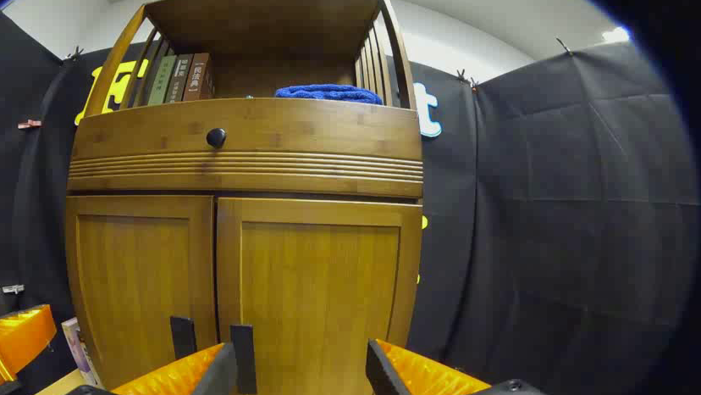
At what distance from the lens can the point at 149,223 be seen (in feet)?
0.893

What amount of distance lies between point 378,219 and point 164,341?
358mm

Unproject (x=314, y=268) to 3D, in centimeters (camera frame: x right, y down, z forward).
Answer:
(-4.2, 9.7, 31.5)

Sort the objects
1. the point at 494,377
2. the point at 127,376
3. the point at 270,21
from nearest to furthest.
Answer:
1. the point at 127,376
2. the point at 270,21
3. the point at 494,377

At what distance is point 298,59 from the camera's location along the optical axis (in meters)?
0.752

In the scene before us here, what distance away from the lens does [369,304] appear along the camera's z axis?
0.328 metres

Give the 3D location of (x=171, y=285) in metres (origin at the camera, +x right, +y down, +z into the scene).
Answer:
(-0.227, 0.126, 0.274)

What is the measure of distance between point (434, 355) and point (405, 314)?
3.303 ft

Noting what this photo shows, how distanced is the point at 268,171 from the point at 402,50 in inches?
13.64

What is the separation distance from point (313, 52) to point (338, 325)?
2.640ft

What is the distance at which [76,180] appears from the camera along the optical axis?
9.45 inches

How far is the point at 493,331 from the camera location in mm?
867

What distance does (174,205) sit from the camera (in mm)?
283

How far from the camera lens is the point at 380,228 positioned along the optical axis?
1.112ft

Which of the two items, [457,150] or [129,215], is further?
[457,150]

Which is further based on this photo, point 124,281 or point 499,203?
point 499,203

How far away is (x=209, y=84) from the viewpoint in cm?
60.7
